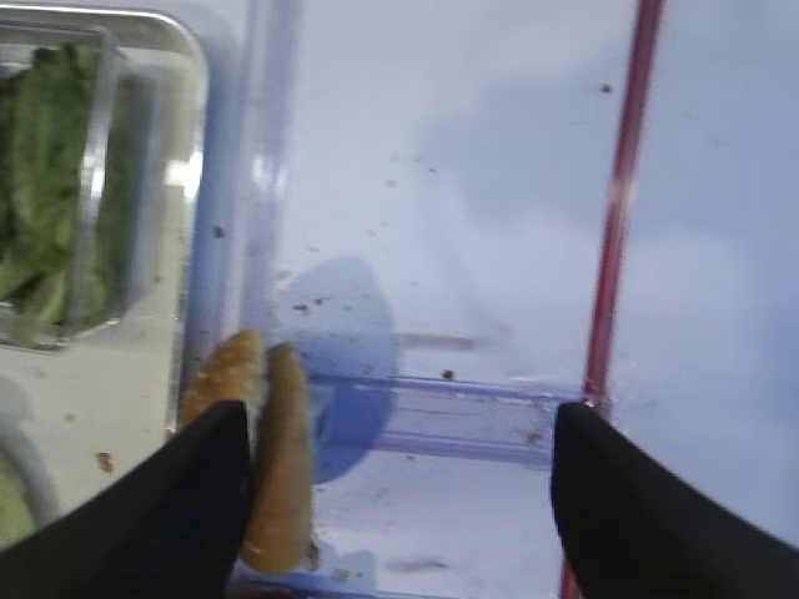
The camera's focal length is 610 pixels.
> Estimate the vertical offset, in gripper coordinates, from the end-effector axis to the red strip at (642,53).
up: 6.8 centimeters
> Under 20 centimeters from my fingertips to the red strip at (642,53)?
no
